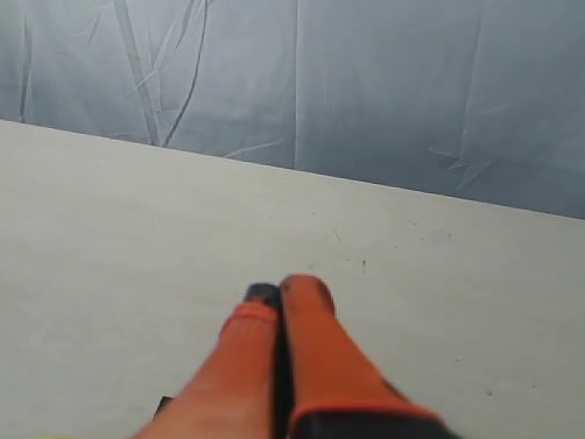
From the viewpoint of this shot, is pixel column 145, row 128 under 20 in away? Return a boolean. False
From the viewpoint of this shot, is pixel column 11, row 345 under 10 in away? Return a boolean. False
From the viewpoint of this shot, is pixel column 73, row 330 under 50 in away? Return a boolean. True
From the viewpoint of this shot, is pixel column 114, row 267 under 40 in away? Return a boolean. True
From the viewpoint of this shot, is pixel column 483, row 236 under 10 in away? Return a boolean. False
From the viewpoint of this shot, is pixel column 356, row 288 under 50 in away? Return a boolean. True
